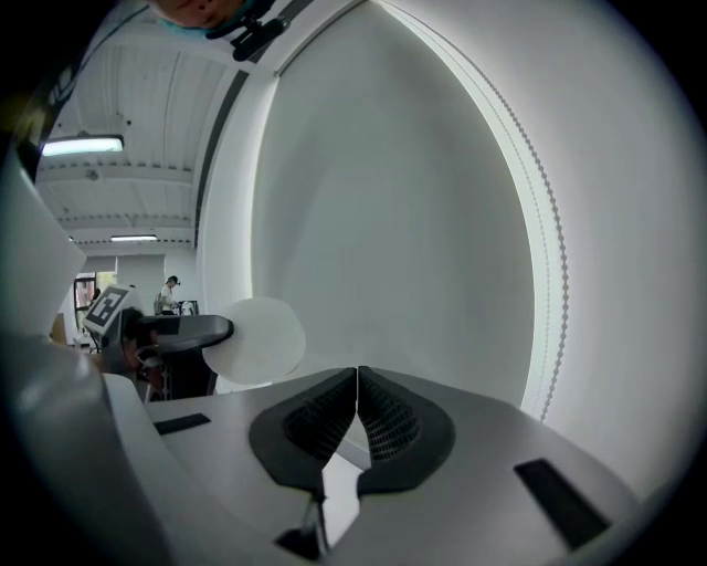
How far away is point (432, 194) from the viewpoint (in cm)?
18.1

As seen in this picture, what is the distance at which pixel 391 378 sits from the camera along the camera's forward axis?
85 millimetres

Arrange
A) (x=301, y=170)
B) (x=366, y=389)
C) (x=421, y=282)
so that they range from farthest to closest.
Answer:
1. (x=301, y=170)
2. (x=421, y=282)
3. (x=366, y=389)

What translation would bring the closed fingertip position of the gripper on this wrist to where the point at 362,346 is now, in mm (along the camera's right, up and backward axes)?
(20, -52, -160)

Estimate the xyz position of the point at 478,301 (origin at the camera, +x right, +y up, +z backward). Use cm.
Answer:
(13.7, -1.9, -15.9)

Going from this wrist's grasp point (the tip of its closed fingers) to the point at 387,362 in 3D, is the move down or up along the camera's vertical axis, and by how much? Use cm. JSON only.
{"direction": "down", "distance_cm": 6.7}

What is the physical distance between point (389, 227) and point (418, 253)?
5.6 centimetres

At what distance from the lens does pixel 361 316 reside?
265mm

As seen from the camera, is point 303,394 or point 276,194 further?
point 276,194

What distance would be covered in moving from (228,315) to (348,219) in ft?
0.736

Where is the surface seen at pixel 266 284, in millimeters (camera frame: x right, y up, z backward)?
(-281, -3, -497)

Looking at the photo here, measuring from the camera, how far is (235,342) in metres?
0.144

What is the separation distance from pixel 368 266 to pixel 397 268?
47mm

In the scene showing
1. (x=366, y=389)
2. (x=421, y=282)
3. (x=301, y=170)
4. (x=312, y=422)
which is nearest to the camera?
(x=312, y=422)

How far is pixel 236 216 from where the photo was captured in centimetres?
56.6

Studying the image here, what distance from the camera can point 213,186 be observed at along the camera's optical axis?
49.9 cm

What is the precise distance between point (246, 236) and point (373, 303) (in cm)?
62.4

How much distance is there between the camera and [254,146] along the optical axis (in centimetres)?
58.9

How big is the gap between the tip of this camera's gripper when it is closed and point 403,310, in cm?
13.5

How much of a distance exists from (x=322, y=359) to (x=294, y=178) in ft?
1.464

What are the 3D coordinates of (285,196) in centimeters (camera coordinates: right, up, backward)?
(-18.8, 23.7, -40.4)

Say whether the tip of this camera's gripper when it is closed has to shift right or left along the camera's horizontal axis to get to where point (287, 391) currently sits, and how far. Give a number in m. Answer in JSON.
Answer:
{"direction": "left", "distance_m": 0.025}

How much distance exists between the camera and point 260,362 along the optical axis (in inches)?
5.62

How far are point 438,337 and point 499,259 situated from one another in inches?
4.56

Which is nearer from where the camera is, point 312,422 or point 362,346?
point 312,422

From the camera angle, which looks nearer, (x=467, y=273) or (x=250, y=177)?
(x=467, y=273)

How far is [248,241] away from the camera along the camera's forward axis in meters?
0.600
